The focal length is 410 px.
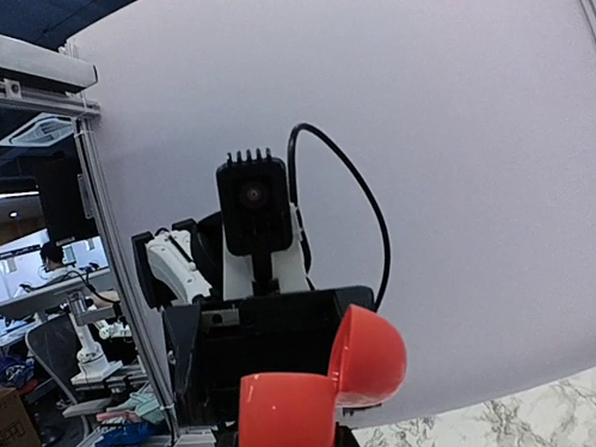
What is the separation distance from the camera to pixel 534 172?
64.3 cm

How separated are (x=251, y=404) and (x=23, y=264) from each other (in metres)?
4.302

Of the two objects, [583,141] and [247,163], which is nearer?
[247,163]

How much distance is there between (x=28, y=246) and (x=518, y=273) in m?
4.231

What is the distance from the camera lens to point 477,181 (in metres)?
0.663

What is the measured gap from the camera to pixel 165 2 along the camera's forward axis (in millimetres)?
712

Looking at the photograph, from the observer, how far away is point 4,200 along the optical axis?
4.379 metres

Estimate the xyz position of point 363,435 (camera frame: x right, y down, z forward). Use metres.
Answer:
(0.118, 0.368, 0.649)

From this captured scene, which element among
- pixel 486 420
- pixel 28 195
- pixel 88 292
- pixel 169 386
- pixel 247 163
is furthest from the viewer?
pixel 28 195

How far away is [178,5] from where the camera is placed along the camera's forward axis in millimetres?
709

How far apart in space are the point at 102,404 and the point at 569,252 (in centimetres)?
145.8

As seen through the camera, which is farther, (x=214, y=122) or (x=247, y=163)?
(x=214, y=122)

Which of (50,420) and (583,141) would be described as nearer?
(583,141)

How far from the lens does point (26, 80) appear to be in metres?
0.541

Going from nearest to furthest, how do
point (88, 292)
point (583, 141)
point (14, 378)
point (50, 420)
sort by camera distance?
1. point (583, 141)
2. point (88, 292)
3. point (14, 378)
4. point (50, 420)

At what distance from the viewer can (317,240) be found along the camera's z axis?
0.714m

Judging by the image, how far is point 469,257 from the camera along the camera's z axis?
68.0 cm

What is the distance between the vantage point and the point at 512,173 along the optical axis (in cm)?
65.0

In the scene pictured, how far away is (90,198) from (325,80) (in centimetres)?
52.2

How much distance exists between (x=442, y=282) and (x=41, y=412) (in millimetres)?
3513

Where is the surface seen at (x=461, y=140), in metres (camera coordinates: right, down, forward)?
(0.279, -0.143, 0.658)

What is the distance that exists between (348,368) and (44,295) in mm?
1005

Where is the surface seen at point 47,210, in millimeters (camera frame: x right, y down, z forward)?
(-602, -35, 865)
